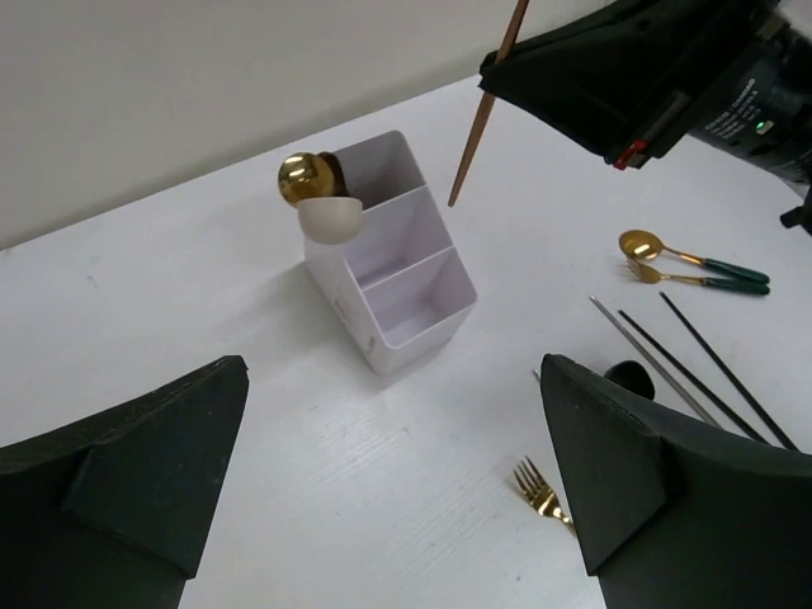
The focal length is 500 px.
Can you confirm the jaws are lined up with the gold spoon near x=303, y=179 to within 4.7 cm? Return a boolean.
false
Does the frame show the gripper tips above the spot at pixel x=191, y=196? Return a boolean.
False.
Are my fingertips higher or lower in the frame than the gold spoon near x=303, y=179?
The fingertips are lower in the frame.
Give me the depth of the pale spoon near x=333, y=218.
Estimated at 33 cm.
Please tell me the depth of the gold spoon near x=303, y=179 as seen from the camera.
35 cm, roughly.
